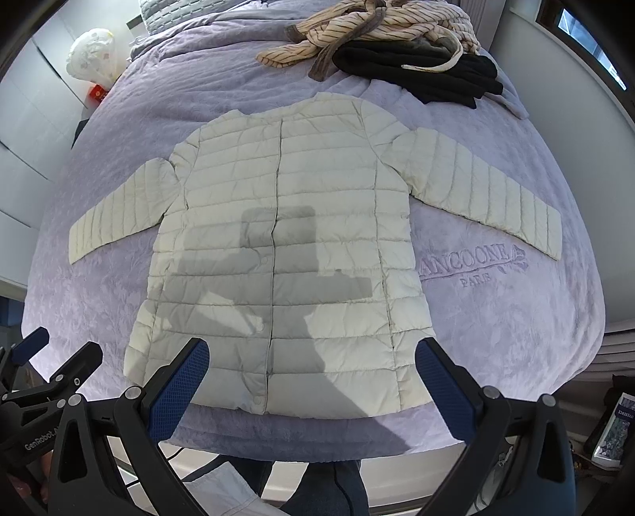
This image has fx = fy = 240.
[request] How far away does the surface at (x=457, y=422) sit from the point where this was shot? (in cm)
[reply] 6.3 cm
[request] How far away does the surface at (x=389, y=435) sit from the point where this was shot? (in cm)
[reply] 24.6 cm
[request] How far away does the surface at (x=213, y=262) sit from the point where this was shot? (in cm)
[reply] 33.0 cm
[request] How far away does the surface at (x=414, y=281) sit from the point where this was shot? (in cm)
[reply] 30.2 cm
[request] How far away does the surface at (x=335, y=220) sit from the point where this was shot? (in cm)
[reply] 33.2 cm
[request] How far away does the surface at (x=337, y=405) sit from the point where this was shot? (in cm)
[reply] 23.3 cm
